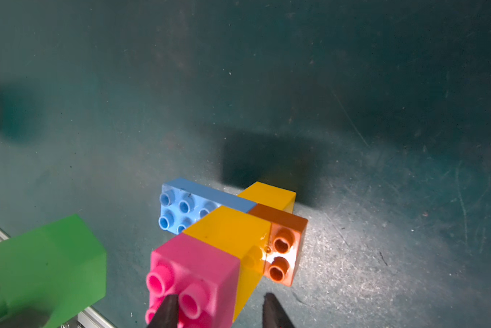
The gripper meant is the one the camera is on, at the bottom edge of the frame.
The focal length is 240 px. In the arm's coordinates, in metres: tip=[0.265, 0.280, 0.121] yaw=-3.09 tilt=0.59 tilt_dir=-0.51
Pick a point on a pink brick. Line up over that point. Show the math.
Pink brick: at (195, 270)
Spot straight below the gripper: (215, 310)
Gap right in the image ≈ -0.005 m
Gap up in the image ≈ 0.017 m
Image right, in the arm's axes = (cos(yaw), sin(yaw)) = (cos(-3.09), sin(-3.09)) = (-0.999, -0.052)
Image up, in the arm's axes = (-sin(yaw), cos(yaw)) = (0.052, -0.999)
Move = gap right × image right + gap up × image up = -0.005 × (-0.999, -0.052) + 0.017 × (0.052, -0.999) = (0.006, -0.017) m
Target = tip + move = (0.265, 0.280) + (0.006, -0.017) = (0.271, 0.263) m
Distance to move = √(0.006² + (-0.017)²) = 0.018 m
Lined up already (within 0.02 m)? 0.018 < 0.02, so yes
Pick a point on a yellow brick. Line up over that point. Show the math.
Yellow brick: at (270, 196)
Spot straight below the gripper: (215, 310)
Gap right in the image ≈ -0.006 m (measured in the arm's xy plane; from this camera angle, the point appears right of the landing spot)
Gap up in the image ≈ 0.021 m
Image right, in the arm's axes = (cos(yaw), sin(yaw)) = (cos(-3.09), sin(-3.09)) = (-0.999, -0.052)
Image up, in the arm's axes = (-sin(yaw), cos(yaw)) = (0.052, -0.999)
Move = gap right × image right + gap up × image up = -0.006 × (-0.999, -0.052) + 0.021 × (0.052, -0.999) = (0.007, -0.021) m
Target = tip + move = (0.265, 0.280) + (0.007, -0.021) = (0.272, 0.259) m
Distance to move = √(0.007² + (-0.021)²) = 0.022 m
Lined up already (within 0.02 m)? 0.022 ≥ 0.02, so no
